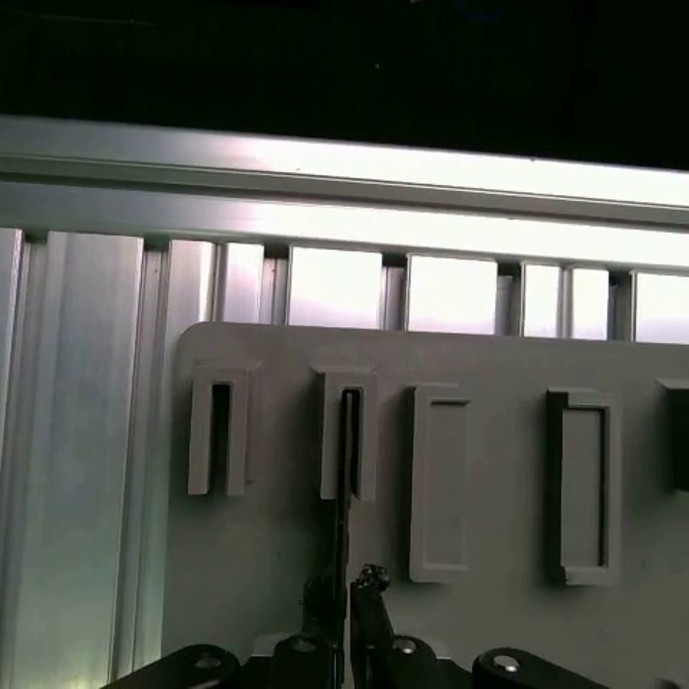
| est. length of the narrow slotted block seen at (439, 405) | 6 centimetres. |
